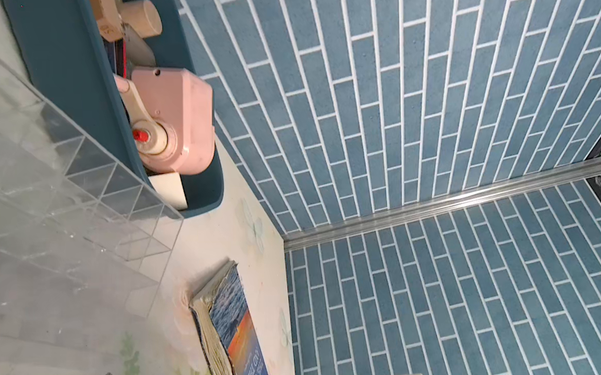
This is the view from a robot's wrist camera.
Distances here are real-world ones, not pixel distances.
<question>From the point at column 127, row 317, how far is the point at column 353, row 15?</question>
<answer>Looks like 45 cm.</answer>
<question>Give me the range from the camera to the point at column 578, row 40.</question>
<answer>Approximately 57 cm.</answer>
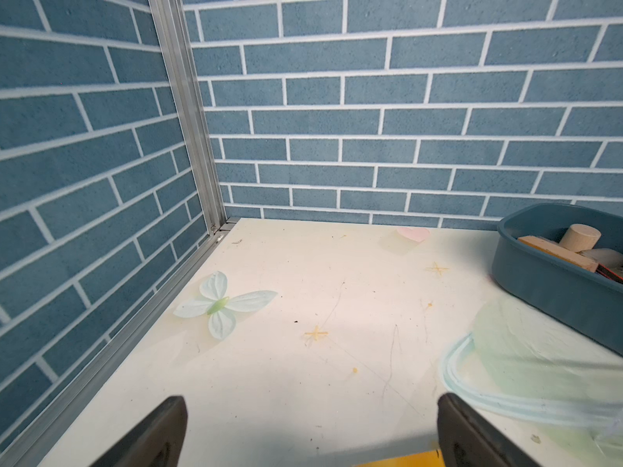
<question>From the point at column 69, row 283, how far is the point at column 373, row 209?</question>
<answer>Looks like 43 cm.</answer>
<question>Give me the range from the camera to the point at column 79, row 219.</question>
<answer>Approximately 30 cm.</answer>
